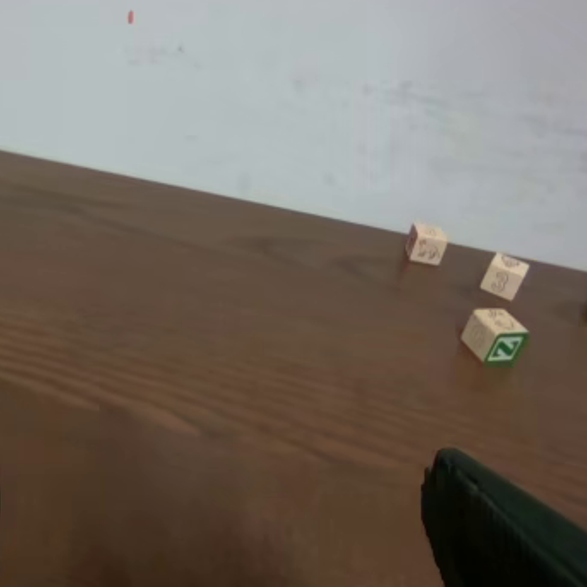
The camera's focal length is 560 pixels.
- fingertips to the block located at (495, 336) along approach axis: 11.1in
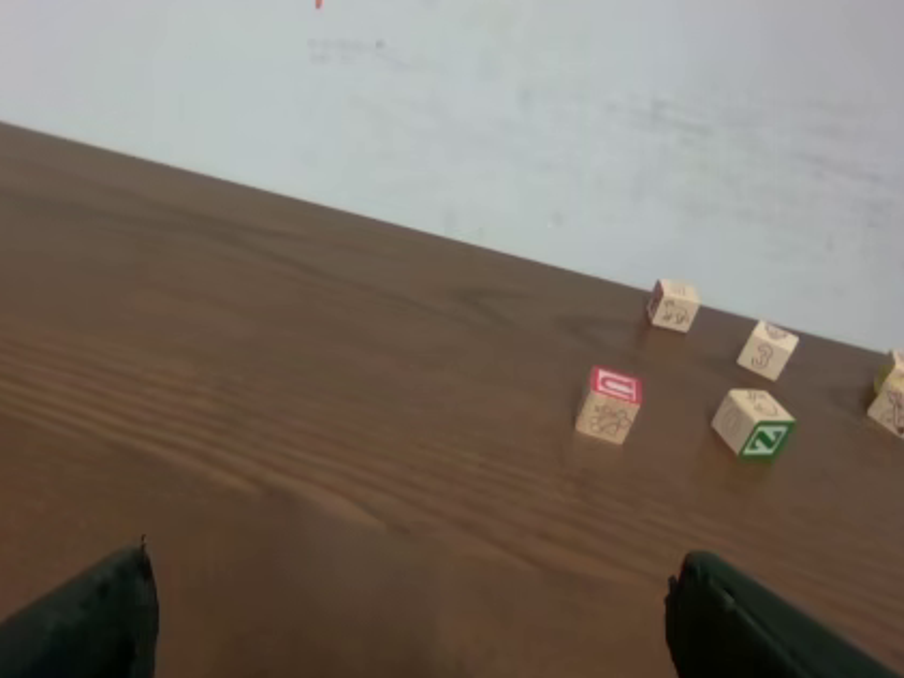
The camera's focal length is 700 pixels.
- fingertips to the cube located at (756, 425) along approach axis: 11.0in
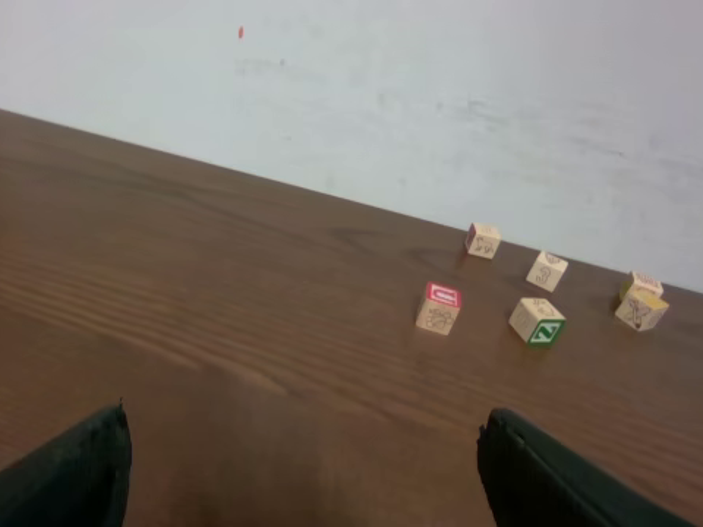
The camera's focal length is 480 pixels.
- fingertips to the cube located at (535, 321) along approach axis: 11.1in
